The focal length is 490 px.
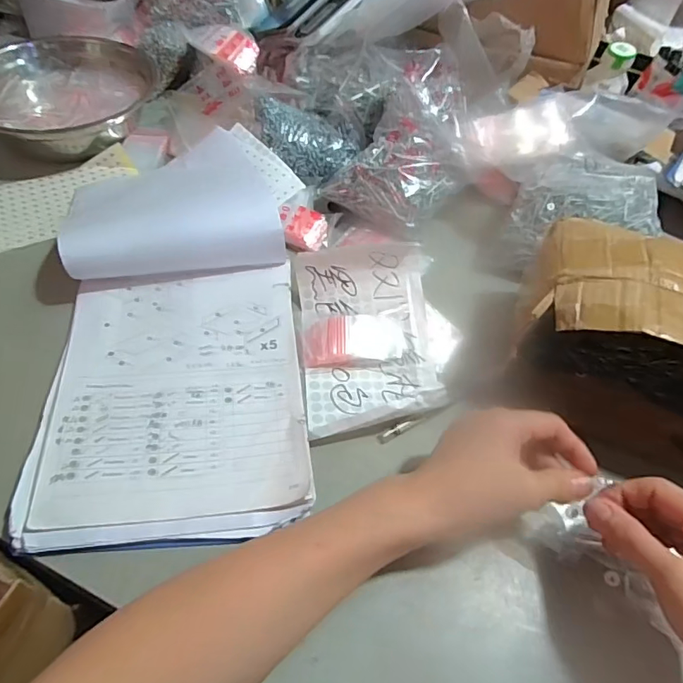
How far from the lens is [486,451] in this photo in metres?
0.354

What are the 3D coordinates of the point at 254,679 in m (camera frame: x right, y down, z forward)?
(-0.054, 0.206, 0.312)

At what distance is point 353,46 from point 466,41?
0.152 m

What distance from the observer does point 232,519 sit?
0.375 m

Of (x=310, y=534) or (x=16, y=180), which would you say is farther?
(x=16, y=180)

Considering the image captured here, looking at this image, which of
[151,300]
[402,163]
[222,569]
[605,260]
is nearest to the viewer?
[222,569]

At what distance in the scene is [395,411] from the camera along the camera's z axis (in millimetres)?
419

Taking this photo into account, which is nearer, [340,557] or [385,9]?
[340,557]

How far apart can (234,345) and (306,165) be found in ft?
0.858

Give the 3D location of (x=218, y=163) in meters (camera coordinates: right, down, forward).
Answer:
(-0.149, -0.215, 0.574)

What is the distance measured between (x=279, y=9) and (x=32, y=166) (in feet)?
1.390

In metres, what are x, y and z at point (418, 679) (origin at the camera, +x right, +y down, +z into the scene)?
(0.050, 0.224, 0.350)

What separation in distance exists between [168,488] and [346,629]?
0.162m

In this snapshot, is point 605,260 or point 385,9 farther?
point 385,9

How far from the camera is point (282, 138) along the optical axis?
580 mm

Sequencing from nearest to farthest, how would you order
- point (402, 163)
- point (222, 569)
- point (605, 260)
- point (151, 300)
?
point (222, 569)
point (605, 260)
point (151, 300)
point (402, 163)

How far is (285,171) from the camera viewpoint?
1.874 ft

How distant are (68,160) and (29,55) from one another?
0.484 feet

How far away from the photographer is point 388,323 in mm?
483

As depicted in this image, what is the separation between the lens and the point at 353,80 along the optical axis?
2.005 feet

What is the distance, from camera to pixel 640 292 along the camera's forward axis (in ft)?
1.276

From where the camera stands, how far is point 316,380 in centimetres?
46.6

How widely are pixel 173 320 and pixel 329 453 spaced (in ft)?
0.640
